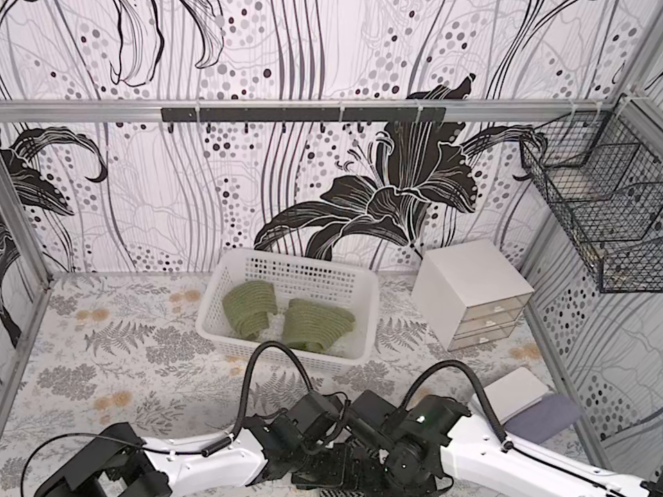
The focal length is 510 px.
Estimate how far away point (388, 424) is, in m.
0.646
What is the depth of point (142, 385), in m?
1.039
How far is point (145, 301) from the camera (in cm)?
118.8
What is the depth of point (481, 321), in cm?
104.7
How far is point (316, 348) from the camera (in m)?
1.035
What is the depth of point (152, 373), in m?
1.058
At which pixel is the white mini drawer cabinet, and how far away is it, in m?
(470, 294), 0.999 m
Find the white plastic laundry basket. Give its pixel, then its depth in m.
(327, 310), 1.053 m
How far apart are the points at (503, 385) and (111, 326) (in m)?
0.829
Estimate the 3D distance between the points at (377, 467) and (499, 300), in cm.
47.8
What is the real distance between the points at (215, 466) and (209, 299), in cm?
54.3
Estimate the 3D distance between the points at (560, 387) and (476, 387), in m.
0.585
